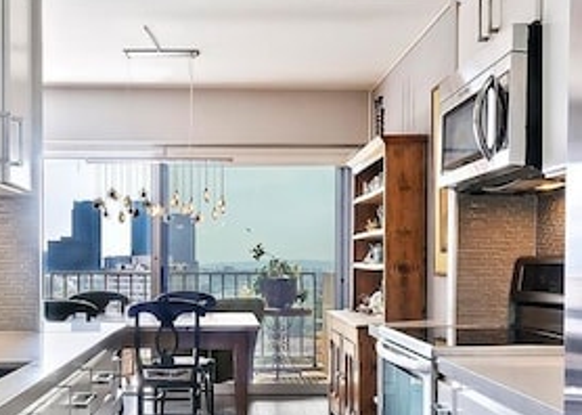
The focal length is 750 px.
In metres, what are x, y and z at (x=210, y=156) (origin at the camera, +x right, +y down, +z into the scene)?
(-0.67, -0.41, 6.16)

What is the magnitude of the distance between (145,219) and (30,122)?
11.9 ft

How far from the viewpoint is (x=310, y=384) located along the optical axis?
6462 millimetres

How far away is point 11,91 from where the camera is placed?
2.62 m

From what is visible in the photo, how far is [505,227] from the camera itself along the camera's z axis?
3.03 metres

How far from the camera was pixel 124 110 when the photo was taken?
20.0 ft

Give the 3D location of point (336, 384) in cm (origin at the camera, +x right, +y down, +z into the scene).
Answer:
(31, 125, 525)

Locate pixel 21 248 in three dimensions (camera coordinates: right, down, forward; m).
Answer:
(-1.05, 0.16, 2.85)

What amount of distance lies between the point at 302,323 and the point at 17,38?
4.74 meters

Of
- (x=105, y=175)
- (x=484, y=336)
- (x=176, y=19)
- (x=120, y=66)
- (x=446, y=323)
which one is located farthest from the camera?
(x=105, y=175)

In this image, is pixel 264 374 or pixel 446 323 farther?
pixel 264 374

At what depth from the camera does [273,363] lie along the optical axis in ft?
22.7

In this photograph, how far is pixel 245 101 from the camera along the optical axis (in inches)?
243

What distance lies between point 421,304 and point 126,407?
2.63 m

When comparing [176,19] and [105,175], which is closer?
[176,19]

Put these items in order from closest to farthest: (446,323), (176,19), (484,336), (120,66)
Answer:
1. (484,336)
2. (446,323)
3. (176,19)
4. (120,66)

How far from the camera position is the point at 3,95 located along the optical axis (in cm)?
253

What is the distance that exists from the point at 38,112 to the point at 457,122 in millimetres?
1615

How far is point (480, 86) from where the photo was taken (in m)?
2.53

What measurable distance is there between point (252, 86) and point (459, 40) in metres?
3.12

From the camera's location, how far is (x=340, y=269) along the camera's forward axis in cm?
670

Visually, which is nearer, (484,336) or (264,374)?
(484,336)

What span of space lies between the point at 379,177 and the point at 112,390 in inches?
108
